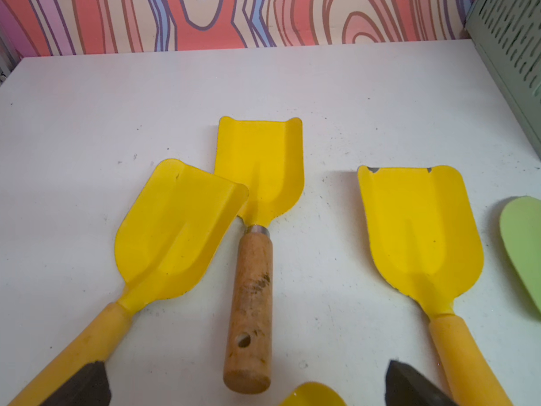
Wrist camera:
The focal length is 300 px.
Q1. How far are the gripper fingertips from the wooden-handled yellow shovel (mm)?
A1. approximately 87 mm

